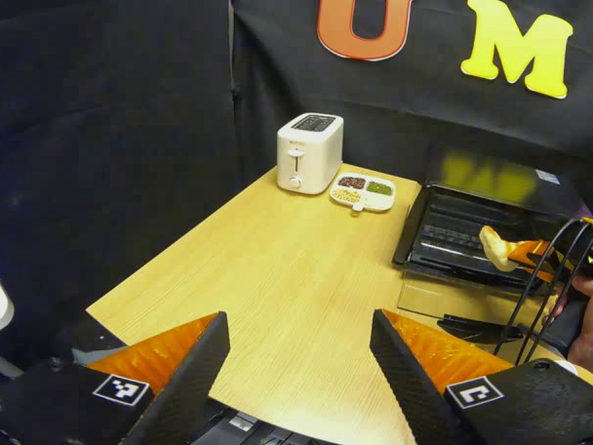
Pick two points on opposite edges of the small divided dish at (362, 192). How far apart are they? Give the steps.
Physical size ≈ 16.4 cm
Edge pixels: (332, 185), (394, 201)
Size in pixels = √((394 - 332)² + (201 - 185)²) = 64 px
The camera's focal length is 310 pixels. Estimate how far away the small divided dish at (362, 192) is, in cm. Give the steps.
Depth = focal length × physical size / size in pixels = 310 × 16.4 / 64 = 79.4 cm
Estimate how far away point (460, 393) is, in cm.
6.3
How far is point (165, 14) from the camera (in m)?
0.644
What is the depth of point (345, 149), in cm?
103.2
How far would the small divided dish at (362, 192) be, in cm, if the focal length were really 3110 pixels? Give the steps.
Depth = focal length × physical size / size in pixels = 3110 × 16.4 / 64 = 796.9 cm
